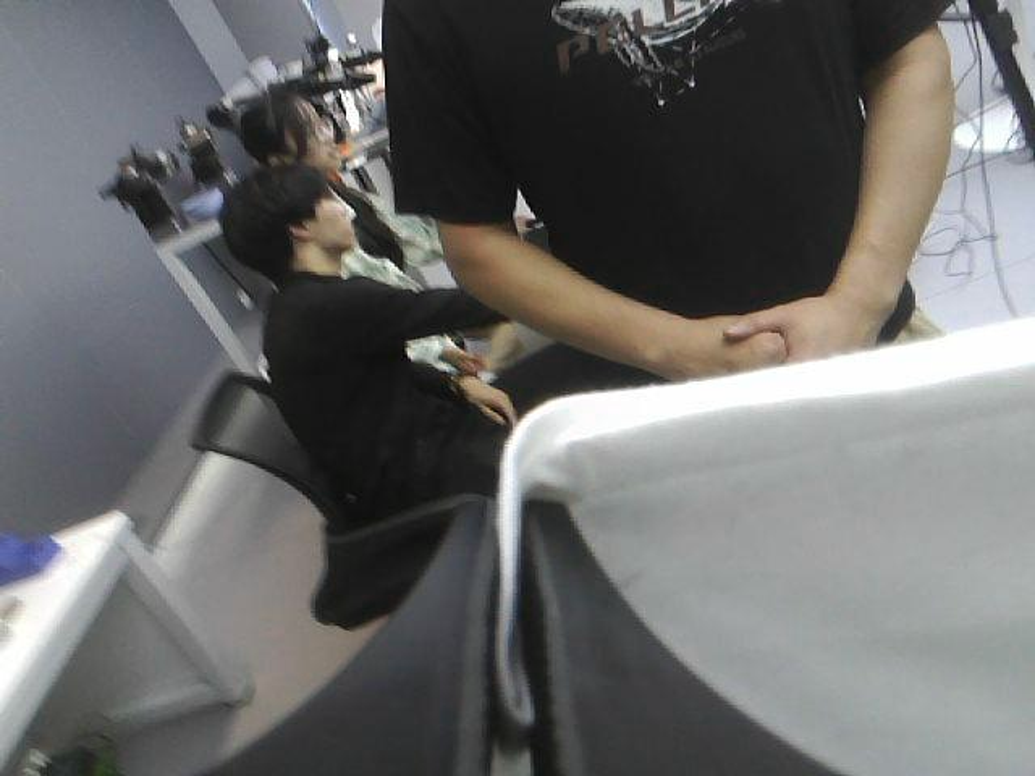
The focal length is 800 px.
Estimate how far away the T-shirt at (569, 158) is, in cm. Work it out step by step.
Actual size ~ 46.2 cm
Endpoints: (393, 158), (859, 158)
Size in pixels = 859 - 393 = 466 px
Distance = focal length * actual size / size in pixels = 800 * 46.2 / 466 = 79.3 cm
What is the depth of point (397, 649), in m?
0.08
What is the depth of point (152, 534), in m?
3.09
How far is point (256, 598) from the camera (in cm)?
259.2
